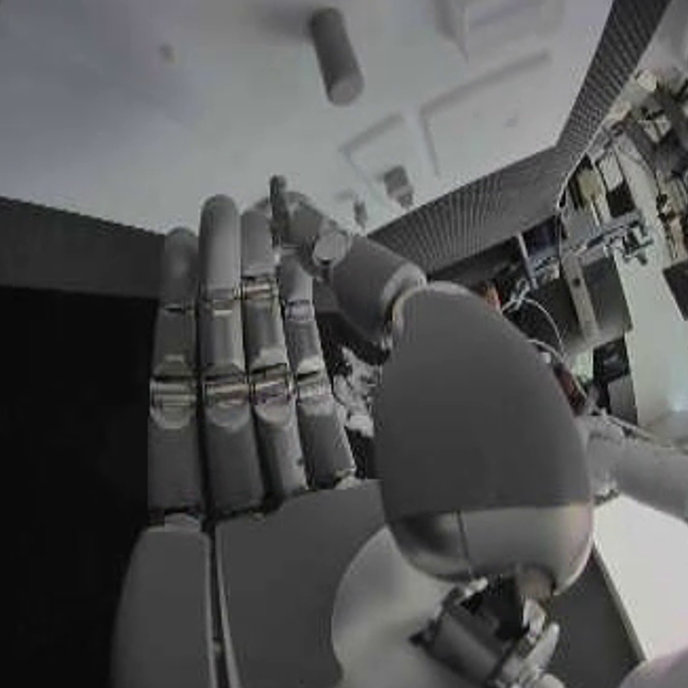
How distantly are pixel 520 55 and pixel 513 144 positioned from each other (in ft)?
0.409

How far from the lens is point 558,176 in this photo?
0.353m

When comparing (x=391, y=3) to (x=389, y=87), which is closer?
(x=391, y=3)

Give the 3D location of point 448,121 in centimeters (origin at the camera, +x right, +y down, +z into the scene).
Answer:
(8.5, -14.5, 19.2)

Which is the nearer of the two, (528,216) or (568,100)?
(568,100)

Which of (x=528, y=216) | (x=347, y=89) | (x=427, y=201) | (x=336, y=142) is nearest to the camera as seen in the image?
(x=347, y=89)

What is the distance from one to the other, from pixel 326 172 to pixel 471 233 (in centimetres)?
41.1

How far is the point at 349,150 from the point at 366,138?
0.016 m

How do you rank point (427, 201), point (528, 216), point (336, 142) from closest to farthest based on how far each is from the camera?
point (336, 142)
point (427, 201)
point (528, 216)

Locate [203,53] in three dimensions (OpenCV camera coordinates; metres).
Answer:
(-0.069, -0.108, 0.096)

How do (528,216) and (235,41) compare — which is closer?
(235,41)

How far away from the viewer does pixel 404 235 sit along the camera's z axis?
42.3 centimetres

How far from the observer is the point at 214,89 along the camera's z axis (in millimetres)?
117

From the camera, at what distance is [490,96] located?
0.168 meters

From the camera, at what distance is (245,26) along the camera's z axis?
0.092 m

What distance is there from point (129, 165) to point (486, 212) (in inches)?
19.28

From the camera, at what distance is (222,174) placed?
18.0 cm

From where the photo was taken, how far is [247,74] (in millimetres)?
117

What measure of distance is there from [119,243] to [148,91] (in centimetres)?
14.2

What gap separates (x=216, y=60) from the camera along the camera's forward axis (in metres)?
0.102

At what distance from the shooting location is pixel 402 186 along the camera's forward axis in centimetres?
23.2

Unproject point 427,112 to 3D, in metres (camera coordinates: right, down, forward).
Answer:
(0.063, -0.141, 0.181)

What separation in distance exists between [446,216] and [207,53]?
14.98 inches
